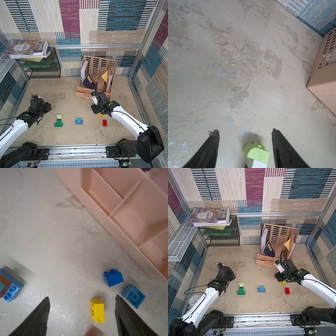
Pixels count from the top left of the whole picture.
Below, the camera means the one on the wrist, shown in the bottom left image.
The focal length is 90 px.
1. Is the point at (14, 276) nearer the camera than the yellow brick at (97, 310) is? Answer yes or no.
no
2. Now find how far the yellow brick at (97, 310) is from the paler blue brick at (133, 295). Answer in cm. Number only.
8.4
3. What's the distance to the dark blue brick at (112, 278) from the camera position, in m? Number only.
0.189
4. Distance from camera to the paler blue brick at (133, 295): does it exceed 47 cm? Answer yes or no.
no
